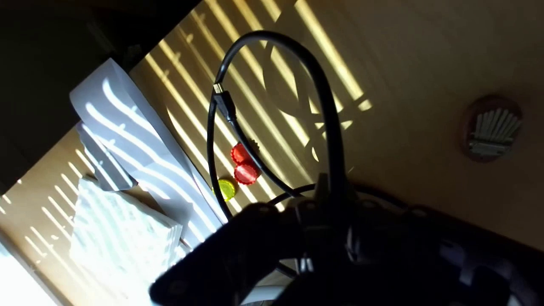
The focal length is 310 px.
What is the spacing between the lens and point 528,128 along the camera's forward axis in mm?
329

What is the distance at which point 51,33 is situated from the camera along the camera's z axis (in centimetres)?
97.1

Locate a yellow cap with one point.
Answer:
(226, 190)

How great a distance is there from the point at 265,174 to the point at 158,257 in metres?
0.210

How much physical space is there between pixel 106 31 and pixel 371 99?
1104mm

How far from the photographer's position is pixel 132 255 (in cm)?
48.0

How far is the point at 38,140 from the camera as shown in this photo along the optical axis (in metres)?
0.755

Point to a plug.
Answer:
(225,106)

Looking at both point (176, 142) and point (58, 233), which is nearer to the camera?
point (176, 142)

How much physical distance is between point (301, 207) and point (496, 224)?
1.147ft

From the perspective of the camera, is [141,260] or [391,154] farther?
[141,260]

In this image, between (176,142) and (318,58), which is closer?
(318,58)

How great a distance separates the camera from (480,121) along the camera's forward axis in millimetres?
317

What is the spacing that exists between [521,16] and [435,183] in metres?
0.186

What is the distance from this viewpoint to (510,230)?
14.39 inches

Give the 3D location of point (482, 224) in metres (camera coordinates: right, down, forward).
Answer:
(0.248, 0.083, 0.371)

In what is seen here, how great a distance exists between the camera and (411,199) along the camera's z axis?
380 mm

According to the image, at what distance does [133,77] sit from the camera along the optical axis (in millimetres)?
405

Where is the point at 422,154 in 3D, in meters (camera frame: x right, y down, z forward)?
(0.171, -0.001, 0.360)
